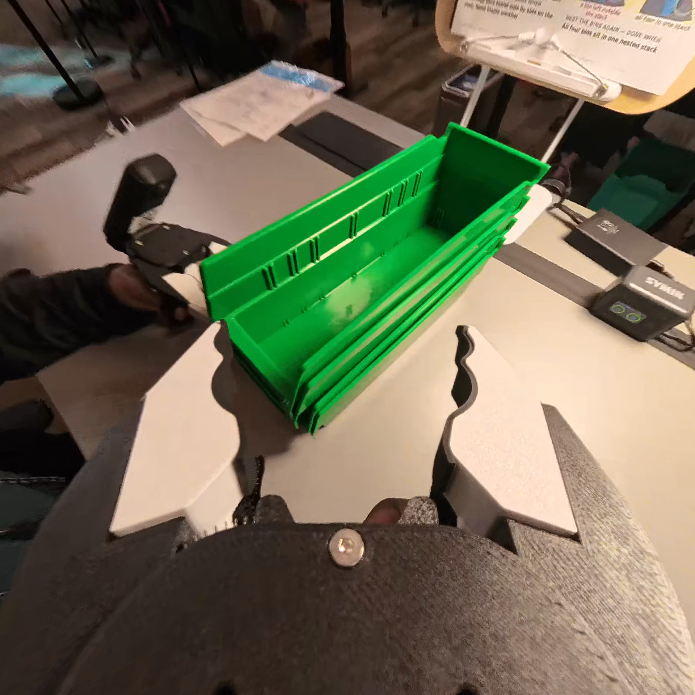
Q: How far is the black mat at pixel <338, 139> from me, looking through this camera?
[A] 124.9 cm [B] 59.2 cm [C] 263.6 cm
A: B
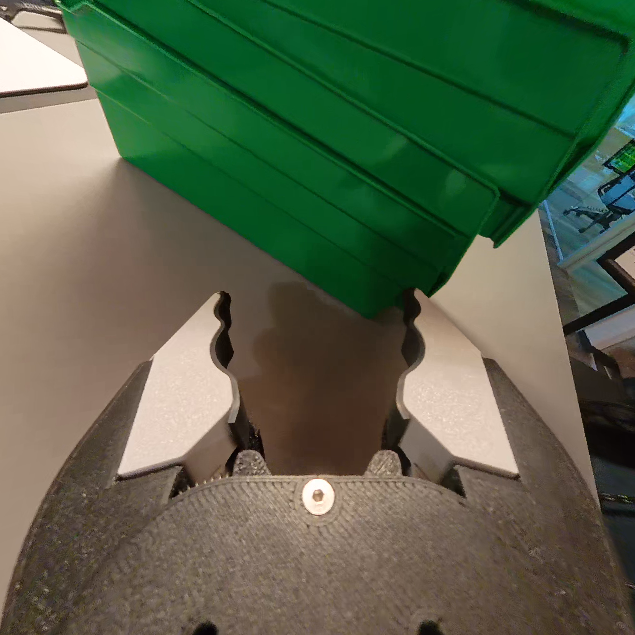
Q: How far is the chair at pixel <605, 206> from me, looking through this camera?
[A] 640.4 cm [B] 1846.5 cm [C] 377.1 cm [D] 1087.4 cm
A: C
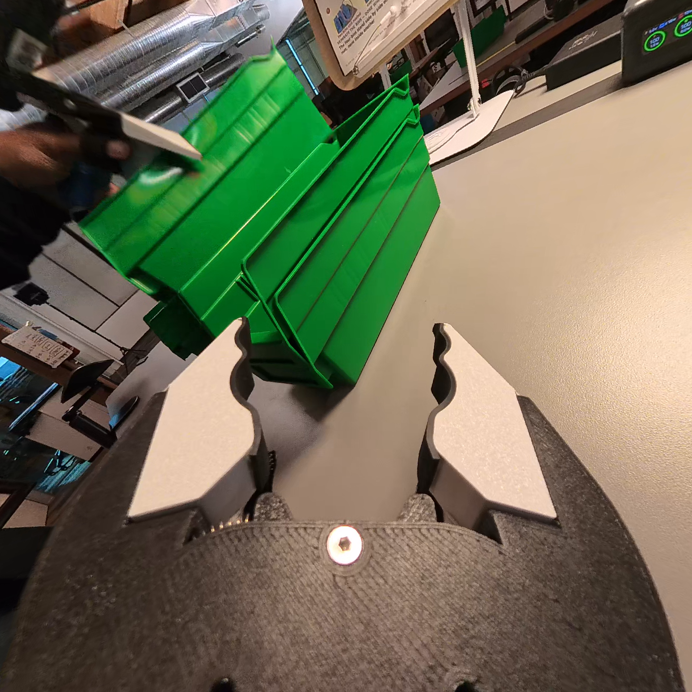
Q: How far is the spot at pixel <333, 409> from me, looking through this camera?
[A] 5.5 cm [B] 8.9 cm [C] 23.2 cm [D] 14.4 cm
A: C
